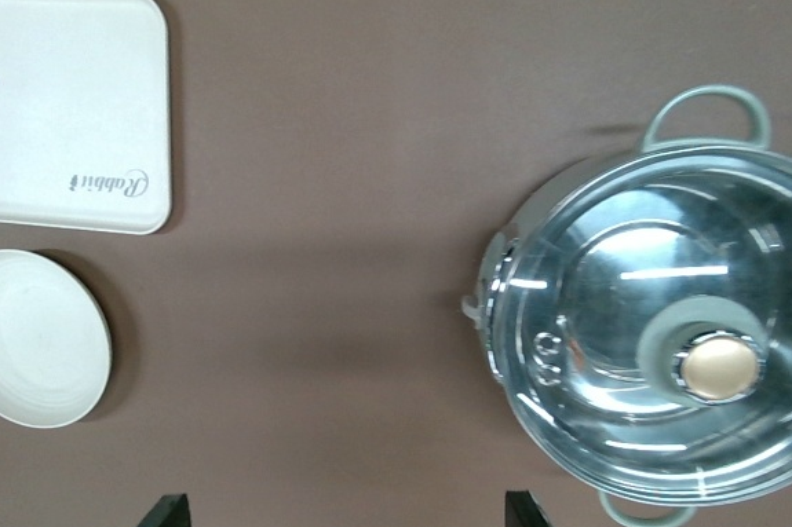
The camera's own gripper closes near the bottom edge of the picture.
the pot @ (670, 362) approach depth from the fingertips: 14.1 centimeters
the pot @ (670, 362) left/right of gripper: right
